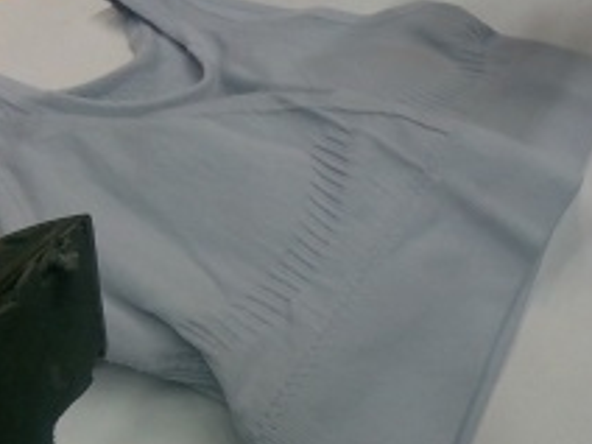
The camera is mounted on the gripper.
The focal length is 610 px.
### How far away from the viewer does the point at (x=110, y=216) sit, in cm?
about 23.6 centimetres

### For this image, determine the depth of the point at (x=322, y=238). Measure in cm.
about 23.6 centimetres

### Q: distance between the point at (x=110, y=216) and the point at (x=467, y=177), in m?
about 0.144 metres

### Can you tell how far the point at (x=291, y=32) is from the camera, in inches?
about 14.8 inches

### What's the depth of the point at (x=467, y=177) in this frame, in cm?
about 25.0 centimetres

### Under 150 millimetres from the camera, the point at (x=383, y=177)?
nope

